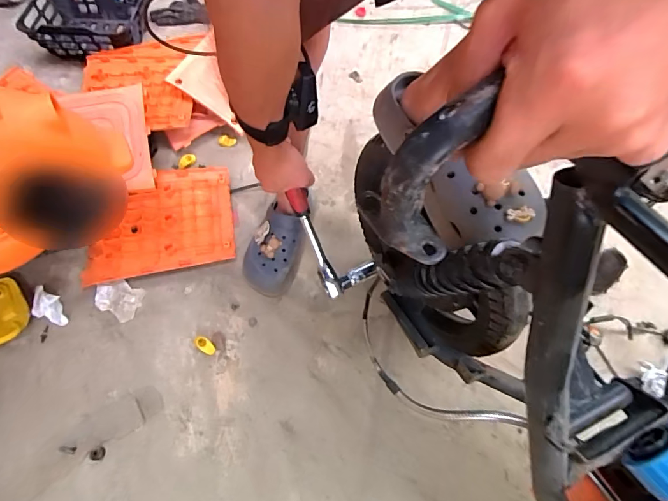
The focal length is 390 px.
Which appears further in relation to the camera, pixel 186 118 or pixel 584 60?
pixel 186 118

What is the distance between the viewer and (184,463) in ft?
2.154

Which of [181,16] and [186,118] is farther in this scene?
[181,16]

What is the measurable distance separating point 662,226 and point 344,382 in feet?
1.986

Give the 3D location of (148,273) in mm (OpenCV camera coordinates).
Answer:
(-404, 50, 810)

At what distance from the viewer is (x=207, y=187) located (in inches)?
35.40

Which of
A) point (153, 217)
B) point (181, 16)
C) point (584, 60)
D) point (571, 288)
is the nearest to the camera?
point (584, 60)

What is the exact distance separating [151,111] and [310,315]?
65.3cm

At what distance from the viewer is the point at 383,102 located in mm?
516

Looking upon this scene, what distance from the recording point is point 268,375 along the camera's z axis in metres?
0.735

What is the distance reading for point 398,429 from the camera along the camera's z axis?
713 millimetres

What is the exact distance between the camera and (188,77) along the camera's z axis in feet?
3.106

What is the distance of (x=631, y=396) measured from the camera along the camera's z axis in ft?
1.620

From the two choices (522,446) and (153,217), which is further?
(153,217)

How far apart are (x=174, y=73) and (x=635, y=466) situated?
1.062 meters

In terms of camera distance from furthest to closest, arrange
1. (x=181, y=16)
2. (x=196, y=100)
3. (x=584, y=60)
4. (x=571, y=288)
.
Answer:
(x=181, y=16)
(x=196, y=100)
(x=571, y=288)
(x=584, y=60)

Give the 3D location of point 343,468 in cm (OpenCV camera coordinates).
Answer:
(1.3, 37.2, 67.4)

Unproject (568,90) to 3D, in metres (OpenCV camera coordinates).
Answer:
(0.077, -0.054, 0.140)

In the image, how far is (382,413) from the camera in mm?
721

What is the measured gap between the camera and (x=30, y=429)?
2.137 feet

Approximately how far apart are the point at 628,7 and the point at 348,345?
2.314ft

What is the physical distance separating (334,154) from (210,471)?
0.737m

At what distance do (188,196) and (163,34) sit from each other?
65.2 cm
